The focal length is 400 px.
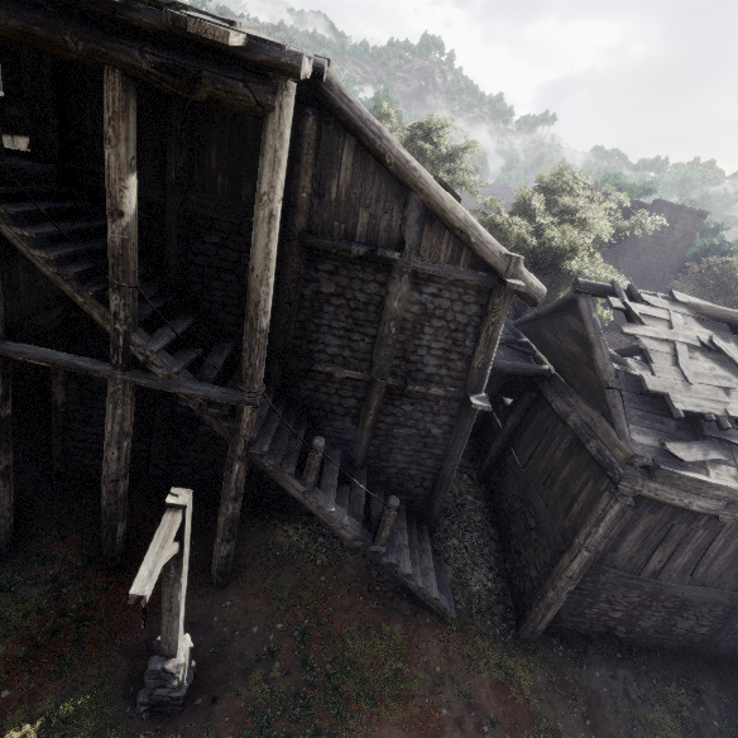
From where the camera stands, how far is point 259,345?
7.29 meters

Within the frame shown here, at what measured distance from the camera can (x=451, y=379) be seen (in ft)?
33.0

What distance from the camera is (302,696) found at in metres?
8.27

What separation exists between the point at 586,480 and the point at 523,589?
3509 millimetres

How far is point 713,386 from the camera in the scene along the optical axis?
9.79 meters

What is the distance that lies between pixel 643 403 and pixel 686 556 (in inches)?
146

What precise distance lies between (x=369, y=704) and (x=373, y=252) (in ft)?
30.5

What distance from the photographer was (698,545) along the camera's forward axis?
9.45m

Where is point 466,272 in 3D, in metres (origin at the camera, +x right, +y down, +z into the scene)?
(2.19, -2.18, 8.95)

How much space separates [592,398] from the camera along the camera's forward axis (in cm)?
1055

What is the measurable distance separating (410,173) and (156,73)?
452cm

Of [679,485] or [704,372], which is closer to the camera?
[679,485]

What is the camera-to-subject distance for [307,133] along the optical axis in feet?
25.4

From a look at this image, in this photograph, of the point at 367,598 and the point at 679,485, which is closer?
the point at 679,485

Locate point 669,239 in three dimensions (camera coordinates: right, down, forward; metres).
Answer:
(21.66, -9.40, 28.58)

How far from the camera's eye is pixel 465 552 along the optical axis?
1198 centimetres

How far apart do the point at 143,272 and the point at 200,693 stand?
8.25 m

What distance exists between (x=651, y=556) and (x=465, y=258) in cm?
821

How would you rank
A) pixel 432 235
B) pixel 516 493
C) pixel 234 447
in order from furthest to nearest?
pixel 516 493 → pixel 432 235 → pixel 234 447

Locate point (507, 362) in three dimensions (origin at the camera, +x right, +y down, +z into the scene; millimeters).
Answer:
(4402, -246, 12772)

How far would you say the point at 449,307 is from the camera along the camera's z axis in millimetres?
9326

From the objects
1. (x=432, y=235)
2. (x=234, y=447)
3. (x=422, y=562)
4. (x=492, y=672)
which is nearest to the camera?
(x=234, y=447)

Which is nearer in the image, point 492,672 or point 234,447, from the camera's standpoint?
point 234,447
